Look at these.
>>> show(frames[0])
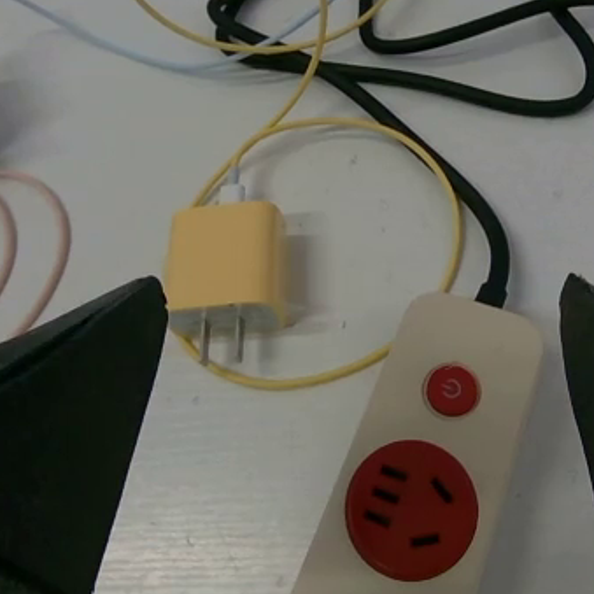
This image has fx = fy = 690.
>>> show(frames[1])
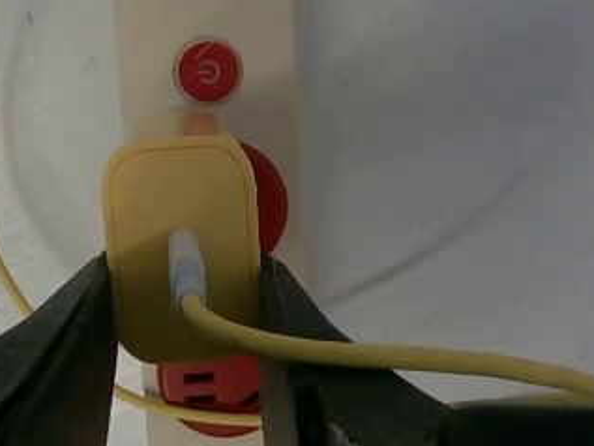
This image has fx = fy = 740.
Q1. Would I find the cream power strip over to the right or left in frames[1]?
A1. left

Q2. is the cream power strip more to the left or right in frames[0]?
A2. right

